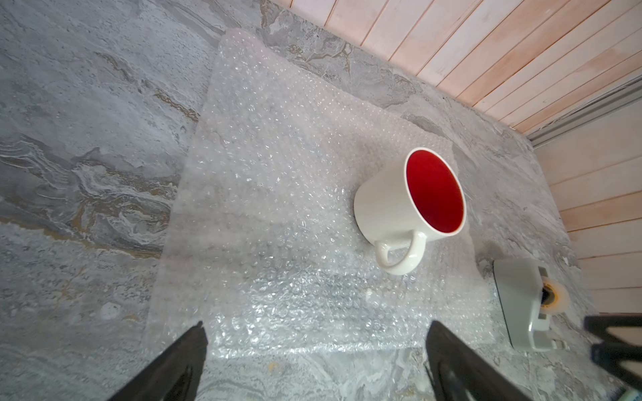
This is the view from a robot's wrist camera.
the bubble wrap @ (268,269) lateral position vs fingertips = Left: 4.2 centimetres.
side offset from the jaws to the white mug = Right: 8.4 centimetres.
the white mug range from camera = 20.2 centimetres.
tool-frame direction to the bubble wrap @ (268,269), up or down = Down.
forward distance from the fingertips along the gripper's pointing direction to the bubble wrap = 9.1 centimetres.
